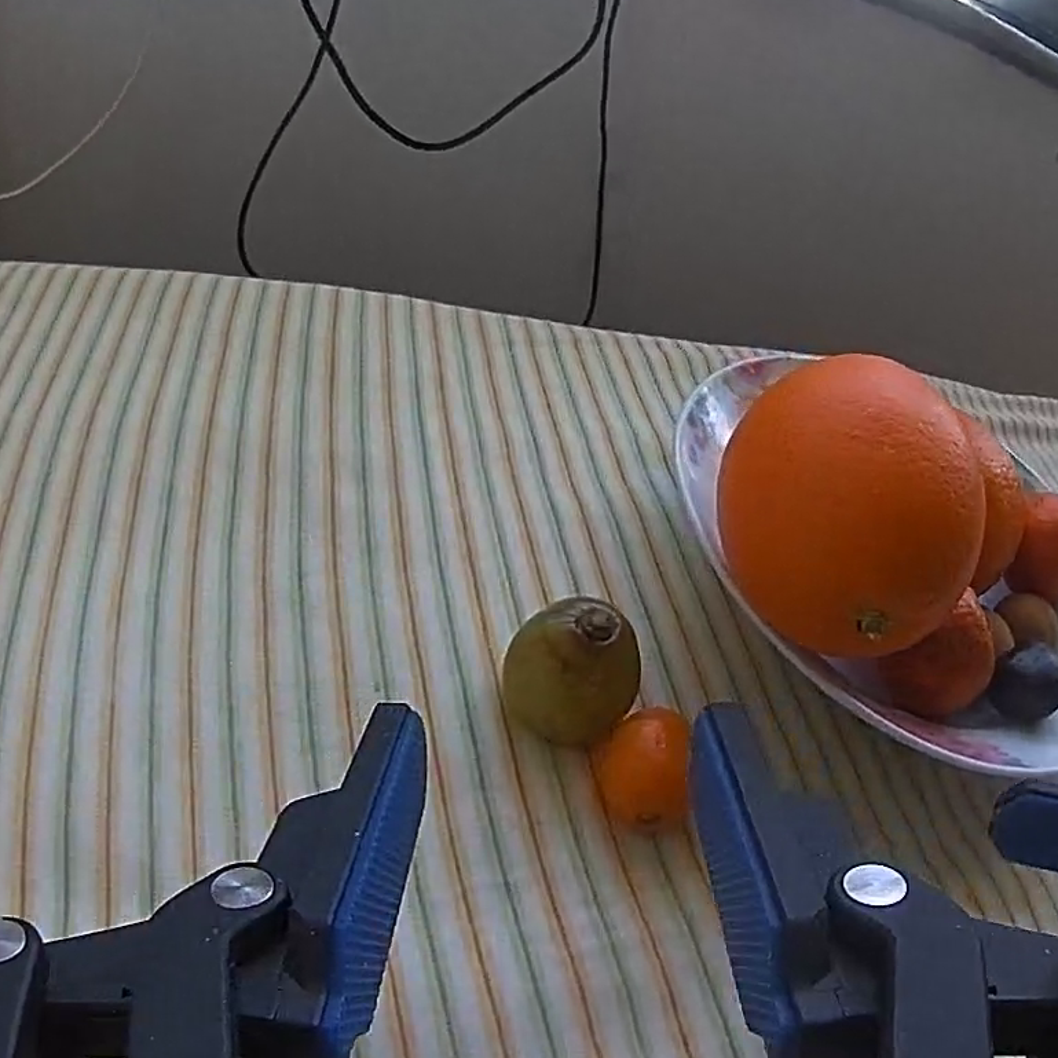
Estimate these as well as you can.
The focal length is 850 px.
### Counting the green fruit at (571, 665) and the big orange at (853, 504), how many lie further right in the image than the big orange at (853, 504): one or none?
none

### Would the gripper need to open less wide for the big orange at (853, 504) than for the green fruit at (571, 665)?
no

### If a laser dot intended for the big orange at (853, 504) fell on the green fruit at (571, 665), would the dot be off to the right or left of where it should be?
left

